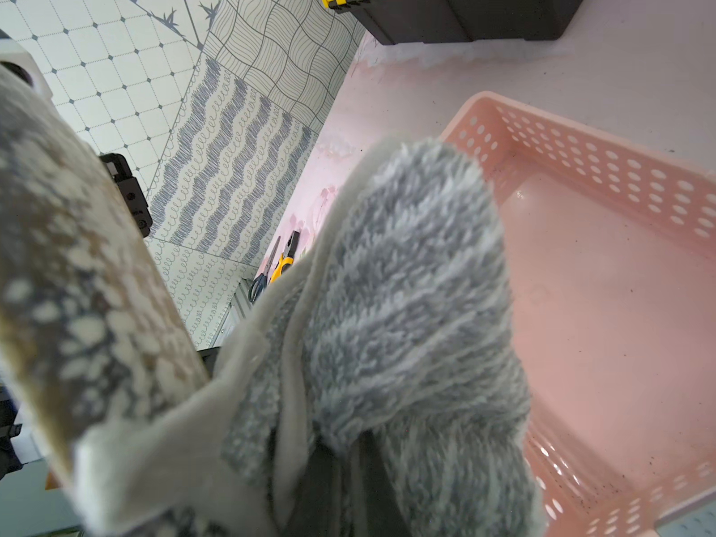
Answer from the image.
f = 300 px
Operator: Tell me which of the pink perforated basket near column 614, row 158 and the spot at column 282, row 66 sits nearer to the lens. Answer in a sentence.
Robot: The pink perforated basket near column 614, row 158 is nearer.
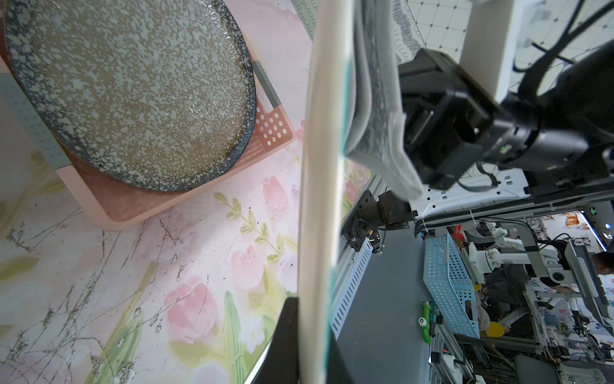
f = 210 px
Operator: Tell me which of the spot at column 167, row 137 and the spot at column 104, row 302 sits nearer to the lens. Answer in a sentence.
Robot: The spot at column 104, row 302 is nearer.
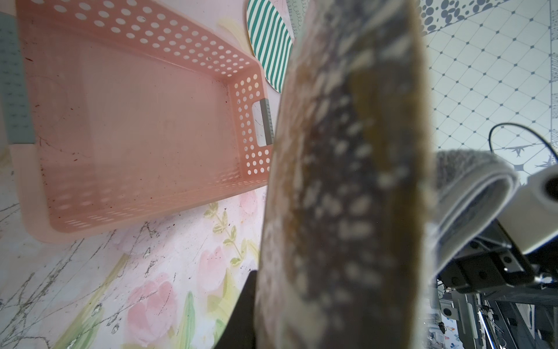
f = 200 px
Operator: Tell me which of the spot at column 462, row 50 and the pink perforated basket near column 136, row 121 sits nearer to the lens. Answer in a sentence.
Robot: The pink perforated basket near column 136, row 121 is nearer.
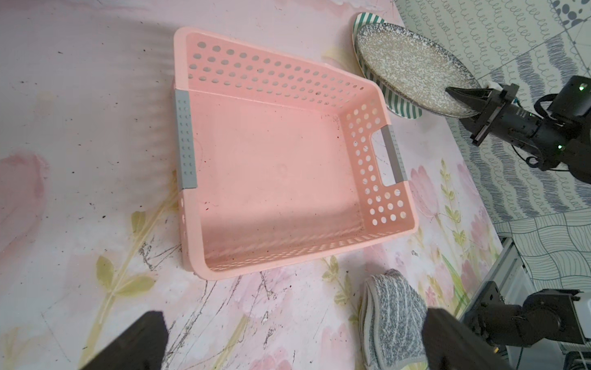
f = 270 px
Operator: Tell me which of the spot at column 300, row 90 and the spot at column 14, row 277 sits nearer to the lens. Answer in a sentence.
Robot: The spot at column 14, row 277 is nearer.
